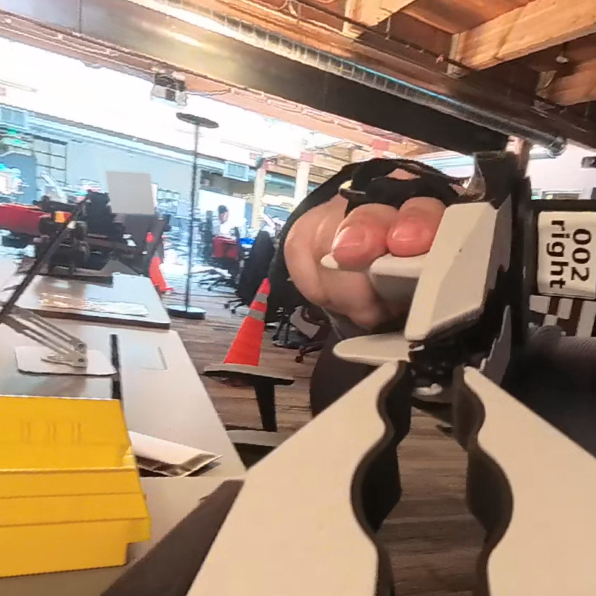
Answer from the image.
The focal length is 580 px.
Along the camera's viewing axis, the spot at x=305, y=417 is 3.587 m out.
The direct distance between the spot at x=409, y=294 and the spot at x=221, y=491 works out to 0.153 m.
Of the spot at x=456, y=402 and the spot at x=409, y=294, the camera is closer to the spot at x=456, y=402.
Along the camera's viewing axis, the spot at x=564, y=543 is 0.071 m out.
